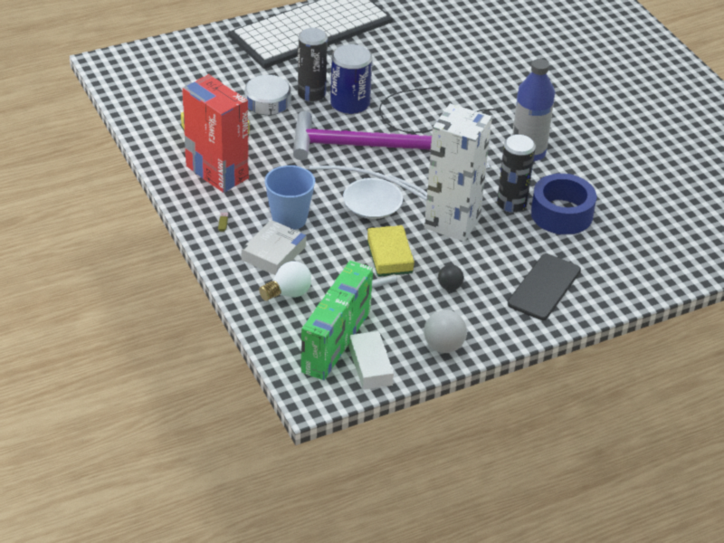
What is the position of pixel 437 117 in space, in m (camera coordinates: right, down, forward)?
(0.139, -0.284, 2.935)

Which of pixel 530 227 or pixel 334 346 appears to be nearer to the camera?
pixel 334 346

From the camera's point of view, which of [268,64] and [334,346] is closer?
[334,346]

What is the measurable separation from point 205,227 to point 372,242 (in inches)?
11.24

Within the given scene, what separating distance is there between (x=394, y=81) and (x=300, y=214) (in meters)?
0.466

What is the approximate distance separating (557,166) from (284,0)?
1773 mm

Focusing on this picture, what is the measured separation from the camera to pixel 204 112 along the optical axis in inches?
105.21

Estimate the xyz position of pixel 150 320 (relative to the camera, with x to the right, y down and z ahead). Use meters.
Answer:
(-0.460, 0.107, 3.476)

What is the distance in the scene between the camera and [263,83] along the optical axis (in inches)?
115.43

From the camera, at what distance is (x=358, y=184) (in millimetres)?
2752

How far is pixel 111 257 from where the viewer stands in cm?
362.1

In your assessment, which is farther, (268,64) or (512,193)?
(268,64)

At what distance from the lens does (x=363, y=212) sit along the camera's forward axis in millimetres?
2722

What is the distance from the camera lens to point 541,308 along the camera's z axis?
100.70 inches

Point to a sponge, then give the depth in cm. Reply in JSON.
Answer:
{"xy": [390, 251], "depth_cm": 261.6}

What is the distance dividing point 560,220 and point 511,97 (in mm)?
393

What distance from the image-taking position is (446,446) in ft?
10.632

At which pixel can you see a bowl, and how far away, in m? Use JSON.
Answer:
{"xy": [373, 198], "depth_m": 2.750}

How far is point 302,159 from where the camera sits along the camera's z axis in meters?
2.825
